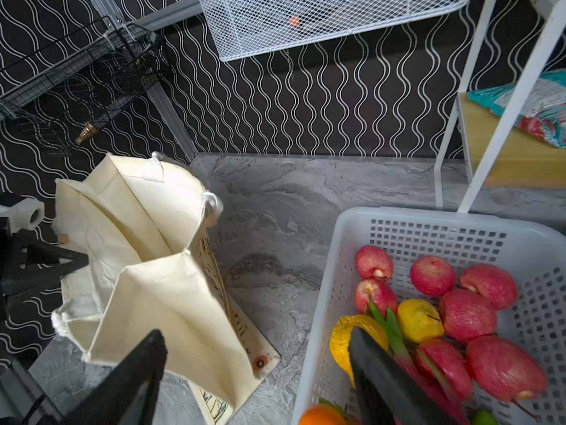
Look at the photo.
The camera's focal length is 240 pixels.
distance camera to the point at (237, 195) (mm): 666
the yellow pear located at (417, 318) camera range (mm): 334
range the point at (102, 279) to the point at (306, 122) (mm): 574
